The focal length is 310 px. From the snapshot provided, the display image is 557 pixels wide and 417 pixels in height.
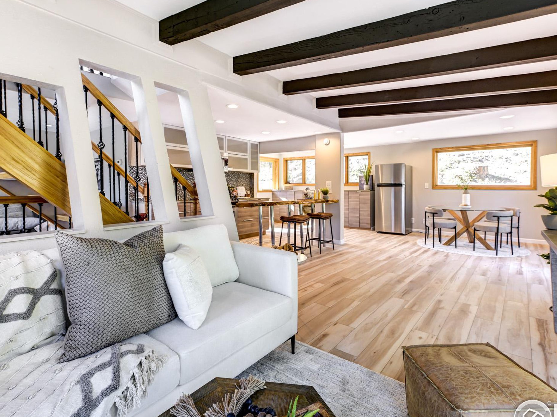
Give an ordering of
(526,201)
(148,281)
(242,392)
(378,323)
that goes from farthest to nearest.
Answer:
1. (526,201)
2. (378,323)
3. (148,281)
4. (242,392)

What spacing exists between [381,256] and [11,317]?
4.61 metres

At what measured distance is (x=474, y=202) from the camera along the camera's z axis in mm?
6904

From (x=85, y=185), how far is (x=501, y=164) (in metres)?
7.57

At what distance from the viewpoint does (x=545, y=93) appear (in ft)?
13.1

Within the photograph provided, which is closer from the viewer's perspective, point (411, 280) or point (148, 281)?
point (148, 281)

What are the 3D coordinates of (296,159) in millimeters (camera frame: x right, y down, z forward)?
(556, -1549, 9616)

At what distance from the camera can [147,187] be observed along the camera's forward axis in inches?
132

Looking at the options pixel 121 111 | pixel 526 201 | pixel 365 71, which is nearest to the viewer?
pixel 365 71

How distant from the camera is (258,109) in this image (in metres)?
4.09

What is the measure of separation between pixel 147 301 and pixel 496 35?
3366 millimetres

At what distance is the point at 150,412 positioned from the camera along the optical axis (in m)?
1.37

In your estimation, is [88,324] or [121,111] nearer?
[88,324]

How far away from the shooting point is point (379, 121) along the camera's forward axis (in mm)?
5586

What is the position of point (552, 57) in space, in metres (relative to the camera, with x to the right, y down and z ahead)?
(2.36, -1.31, 2.61)

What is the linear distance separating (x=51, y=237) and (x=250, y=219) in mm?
5418

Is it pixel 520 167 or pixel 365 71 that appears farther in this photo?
pixel 520 167

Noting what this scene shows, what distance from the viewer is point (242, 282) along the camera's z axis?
2392 mm

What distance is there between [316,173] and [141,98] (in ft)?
13.7

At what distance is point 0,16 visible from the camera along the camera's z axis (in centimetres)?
168

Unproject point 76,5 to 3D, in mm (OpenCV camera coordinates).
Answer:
(-1332, -1344, 1975)

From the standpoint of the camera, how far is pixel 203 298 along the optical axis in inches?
67.2

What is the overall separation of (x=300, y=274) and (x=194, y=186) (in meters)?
2.88
